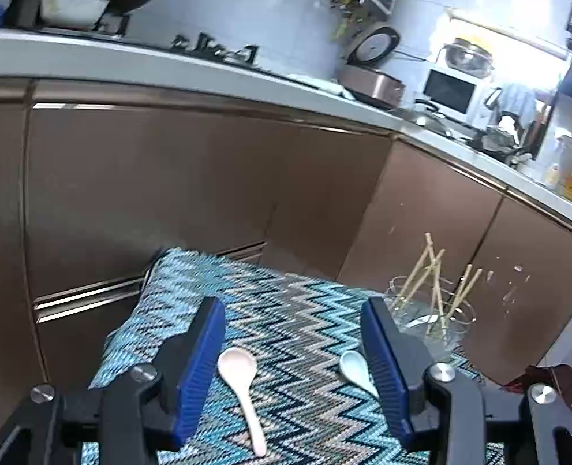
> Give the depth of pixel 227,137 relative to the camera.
Measured from the camera, pixel 227,137 is 23.6 in away.
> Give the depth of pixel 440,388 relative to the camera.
Measured from the camera, pixel 440,388 is 2.9 in away.
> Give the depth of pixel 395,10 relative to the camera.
Measured from the camera, pixel 395,10 is 62.3 in away.
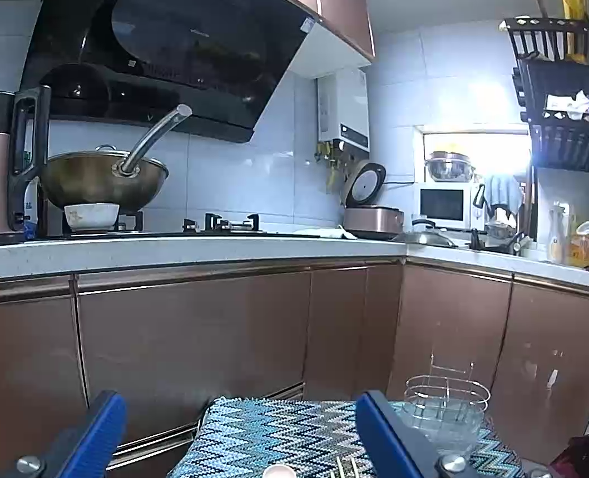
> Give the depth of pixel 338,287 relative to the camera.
Measured from the camera, pixel 338,287 is 37.6 in away.
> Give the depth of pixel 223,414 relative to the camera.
Measured from the camera, pixel 223,414 is 23.1 in away.
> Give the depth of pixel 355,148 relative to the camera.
Measured from the camera, pixel 355,148 is 71.5 in away.
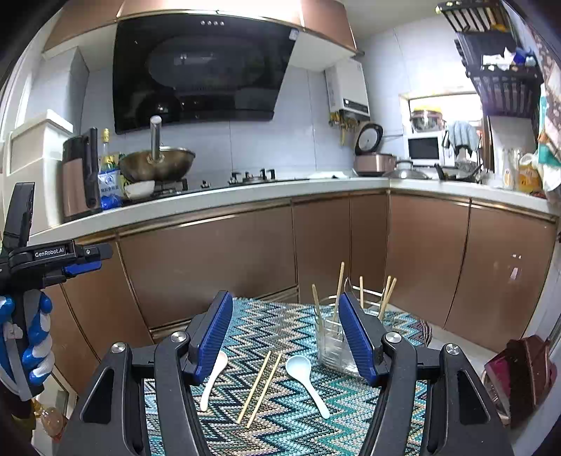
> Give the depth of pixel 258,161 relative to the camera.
Measured from the camera, pixel 258,161 is 47.8 in away.
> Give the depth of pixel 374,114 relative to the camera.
Measured from the camera, pixel 374,114 is 57.3 in away.
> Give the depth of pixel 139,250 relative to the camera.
Measured from the camera, pixel 139,250 is 19.7 in away.
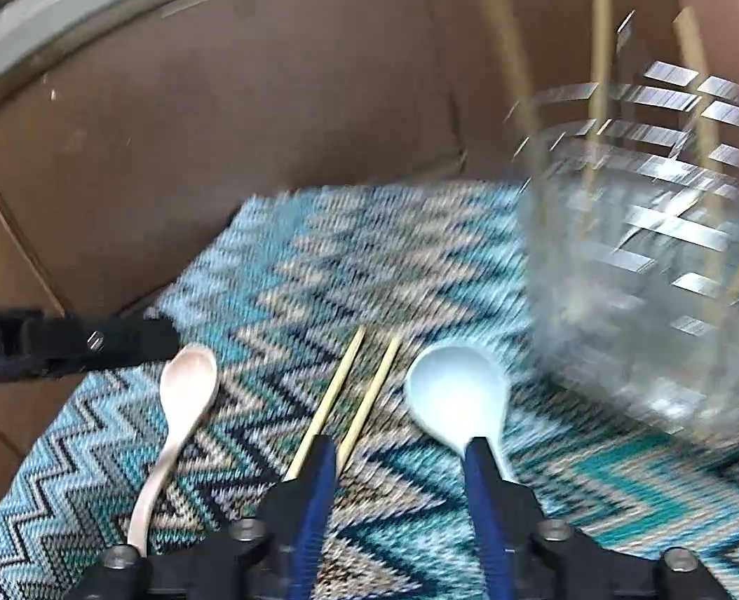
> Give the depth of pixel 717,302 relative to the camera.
Measured from the camera, pixel 717,302 is 4.4 in away.
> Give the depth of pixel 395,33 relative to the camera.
Measured from the camera, pixel 395,33 is 17.7 in away.
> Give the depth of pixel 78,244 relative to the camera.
Measured from the camera, pixel 78,244 is 16.7 in away.
